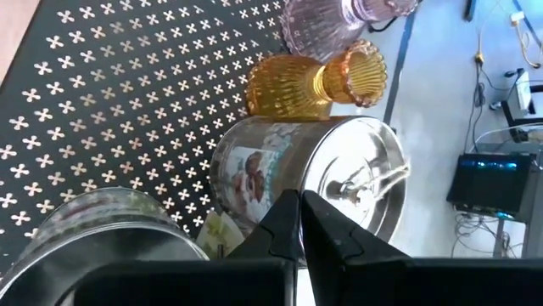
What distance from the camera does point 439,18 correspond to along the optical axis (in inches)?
77.08

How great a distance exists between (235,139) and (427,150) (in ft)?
6.617

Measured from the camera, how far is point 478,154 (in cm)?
200.4

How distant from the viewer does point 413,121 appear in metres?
1.800

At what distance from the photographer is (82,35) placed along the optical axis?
0.157m

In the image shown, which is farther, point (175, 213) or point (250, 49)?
point (250, 49)

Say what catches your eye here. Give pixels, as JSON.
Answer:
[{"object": "silver tin", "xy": [288, 184]}]

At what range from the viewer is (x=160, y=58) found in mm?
181

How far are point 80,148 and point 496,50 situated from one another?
3298 millimetres

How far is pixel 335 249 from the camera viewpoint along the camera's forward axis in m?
0.062

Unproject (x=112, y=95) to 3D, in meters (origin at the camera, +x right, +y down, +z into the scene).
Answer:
(-0.100, -0.036, 0.166)

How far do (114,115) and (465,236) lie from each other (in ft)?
7.894

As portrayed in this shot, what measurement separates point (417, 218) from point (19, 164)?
6.776 feet

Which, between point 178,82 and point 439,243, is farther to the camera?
point 439,243

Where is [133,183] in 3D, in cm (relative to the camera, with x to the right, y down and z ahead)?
(-9.1, 1.9, 17.4)

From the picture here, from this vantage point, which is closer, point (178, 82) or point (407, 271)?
point (407, 271)

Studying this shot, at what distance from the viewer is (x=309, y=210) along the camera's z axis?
85 millimetres

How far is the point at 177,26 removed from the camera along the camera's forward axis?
186 mm
